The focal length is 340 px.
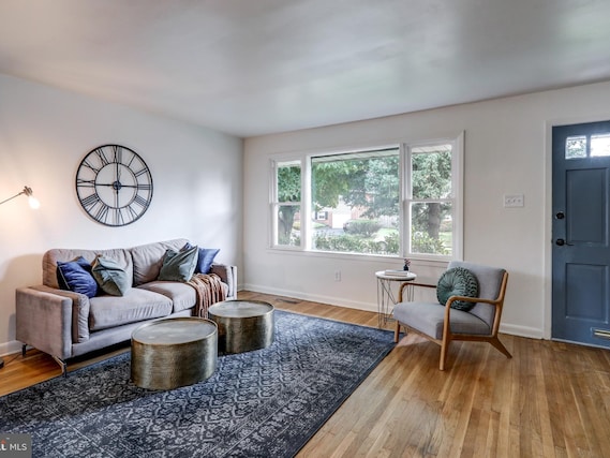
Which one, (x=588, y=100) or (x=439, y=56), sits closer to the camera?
(x=439, y=56)

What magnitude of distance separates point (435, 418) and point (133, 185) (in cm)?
381

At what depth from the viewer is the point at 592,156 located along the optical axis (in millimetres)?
3278

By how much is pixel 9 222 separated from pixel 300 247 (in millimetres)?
3344

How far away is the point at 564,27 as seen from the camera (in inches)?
89.9

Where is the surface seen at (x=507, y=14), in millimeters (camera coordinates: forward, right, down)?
(2143, 1255, -1330)

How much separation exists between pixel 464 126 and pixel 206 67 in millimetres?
2798

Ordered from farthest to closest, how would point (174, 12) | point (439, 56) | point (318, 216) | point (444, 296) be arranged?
1. point (318, 216)
2. point (444, 296)
3. point (439, 56)
4. point (174, 12)

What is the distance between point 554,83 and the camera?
325cm

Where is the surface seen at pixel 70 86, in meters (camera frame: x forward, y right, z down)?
(3.30, -2.28, -1.39)

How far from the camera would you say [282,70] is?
2954 mm

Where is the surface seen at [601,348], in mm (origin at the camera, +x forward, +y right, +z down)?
(3258, 2785, 1116)

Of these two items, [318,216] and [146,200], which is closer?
[146,200]

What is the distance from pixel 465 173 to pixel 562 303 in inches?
63.2

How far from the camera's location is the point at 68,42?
2.45 metres

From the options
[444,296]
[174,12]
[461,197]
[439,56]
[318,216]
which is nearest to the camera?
[174,12]

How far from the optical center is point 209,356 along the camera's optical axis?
8.03ft

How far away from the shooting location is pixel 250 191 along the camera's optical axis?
5.57 m

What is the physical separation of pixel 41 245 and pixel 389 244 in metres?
3.84

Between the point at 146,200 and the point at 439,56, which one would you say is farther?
the point at 146,200

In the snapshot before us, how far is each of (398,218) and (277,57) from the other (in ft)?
8.19

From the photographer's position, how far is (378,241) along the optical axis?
4.55 meters

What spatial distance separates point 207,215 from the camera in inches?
197
